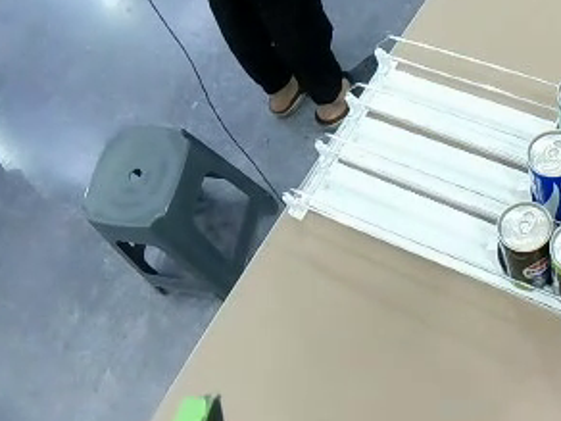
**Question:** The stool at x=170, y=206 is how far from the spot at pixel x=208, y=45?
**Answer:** About 97 cm

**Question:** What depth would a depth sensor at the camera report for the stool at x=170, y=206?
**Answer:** About 154 cm

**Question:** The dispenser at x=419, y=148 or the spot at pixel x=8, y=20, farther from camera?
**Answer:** The spot at pixel x=8, y=20

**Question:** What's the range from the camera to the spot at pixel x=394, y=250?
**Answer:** About 78 cm

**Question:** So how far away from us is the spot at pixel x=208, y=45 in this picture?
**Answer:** About 234 cm

